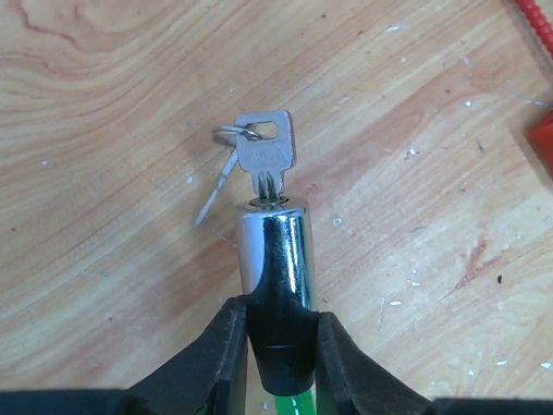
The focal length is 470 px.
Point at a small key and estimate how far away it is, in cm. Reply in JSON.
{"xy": [263, 154], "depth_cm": 13.3}
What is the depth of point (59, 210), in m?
0.163
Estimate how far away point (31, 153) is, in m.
0.159
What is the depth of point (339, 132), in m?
0.175
